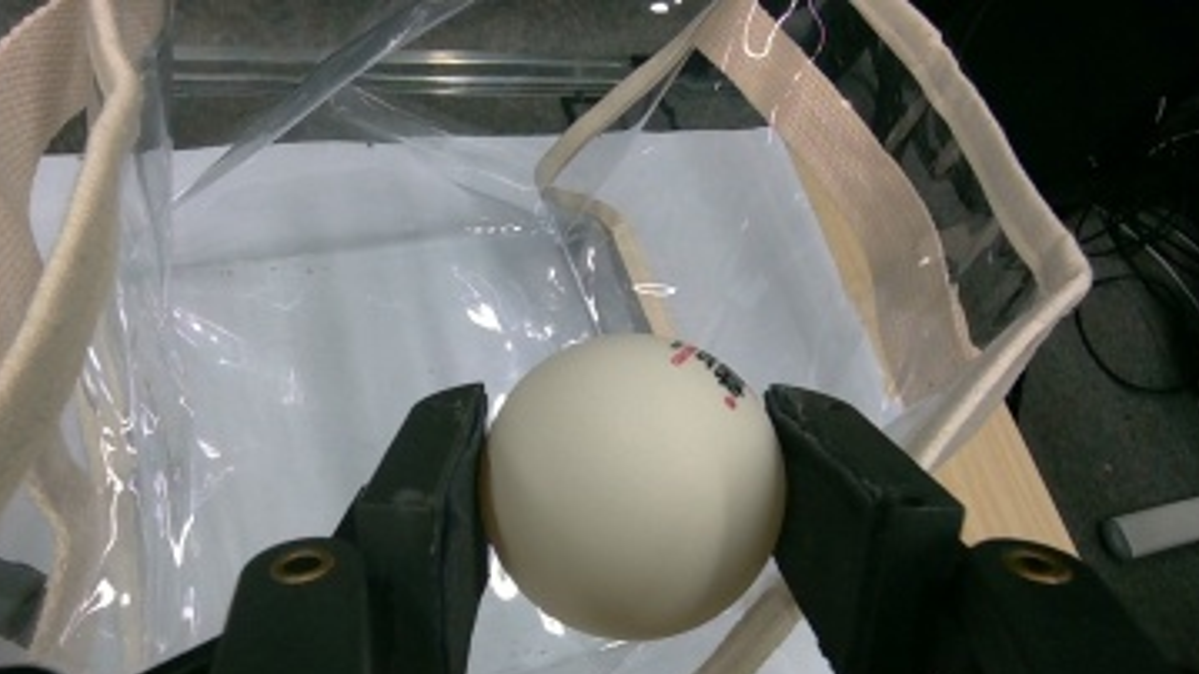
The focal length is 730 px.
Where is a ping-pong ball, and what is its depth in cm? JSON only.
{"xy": [632, 462], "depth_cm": 8.3}
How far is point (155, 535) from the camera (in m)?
0.274
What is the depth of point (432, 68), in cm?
125.8
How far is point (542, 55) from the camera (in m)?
1.332
